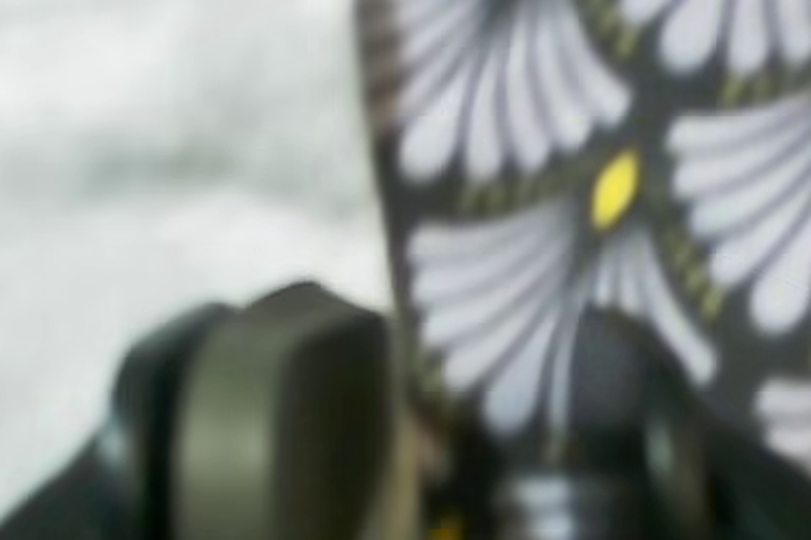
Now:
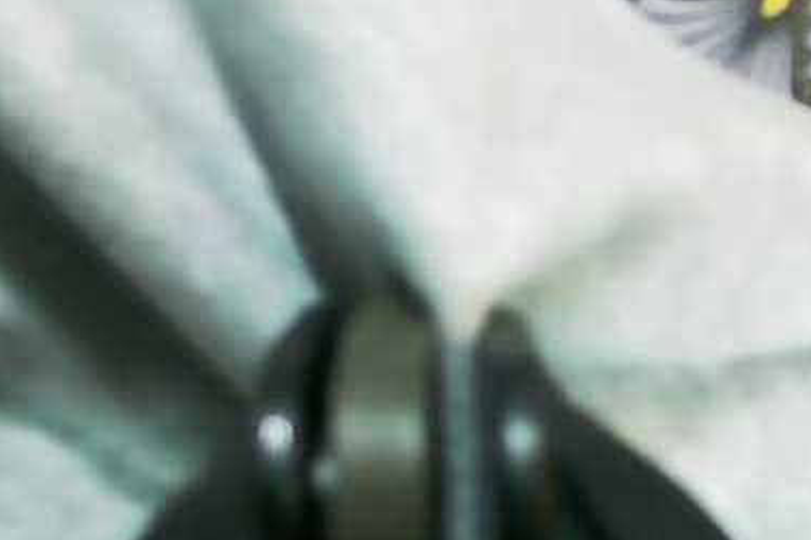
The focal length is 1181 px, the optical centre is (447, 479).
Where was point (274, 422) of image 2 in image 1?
moved
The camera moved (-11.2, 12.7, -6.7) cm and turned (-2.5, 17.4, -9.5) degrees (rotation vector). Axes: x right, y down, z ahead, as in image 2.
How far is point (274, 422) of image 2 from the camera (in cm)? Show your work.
Match in image 1: it moved, so can't triangulate
Depth by eye: about 9.4 cm
